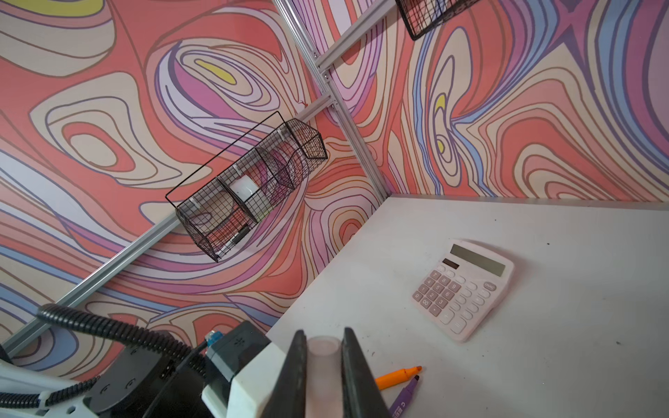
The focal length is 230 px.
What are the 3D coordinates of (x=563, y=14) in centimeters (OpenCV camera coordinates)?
(34.3, -25.7, 33.1)

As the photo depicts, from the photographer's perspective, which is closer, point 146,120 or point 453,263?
point 453,263

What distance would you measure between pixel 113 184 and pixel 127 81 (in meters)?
0.22

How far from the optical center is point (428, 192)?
72.1 cm

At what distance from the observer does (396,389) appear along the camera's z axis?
0.36m

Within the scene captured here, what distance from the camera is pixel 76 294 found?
19.43 inches

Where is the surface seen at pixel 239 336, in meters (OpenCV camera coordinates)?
(-0.050, 0.074, 0.143)

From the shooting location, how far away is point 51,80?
18.60 inches

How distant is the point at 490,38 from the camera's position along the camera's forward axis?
404 mm

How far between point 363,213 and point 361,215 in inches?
0.51

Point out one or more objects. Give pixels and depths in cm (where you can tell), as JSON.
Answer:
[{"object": "pale cap", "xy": [324, 362], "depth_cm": 7.4}, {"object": "wire basket", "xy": [253, 188]}, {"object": "calculator", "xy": [463, 289], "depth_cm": 39.2}, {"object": "spare orange pen", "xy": [397, 377], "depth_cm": 36.0}]

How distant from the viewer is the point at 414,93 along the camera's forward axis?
22.34 inches

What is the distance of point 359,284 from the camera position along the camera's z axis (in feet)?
1.89

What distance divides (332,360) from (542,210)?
560 mm

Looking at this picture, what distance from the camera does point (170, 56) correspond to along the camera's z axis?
0.56m

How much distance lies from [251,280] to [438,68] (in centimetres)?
68.3

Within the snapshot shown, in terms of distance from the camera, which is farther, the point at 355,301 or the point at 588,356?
the point at 355,301

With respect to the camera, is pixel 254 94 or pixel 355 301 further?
pixel 254 94
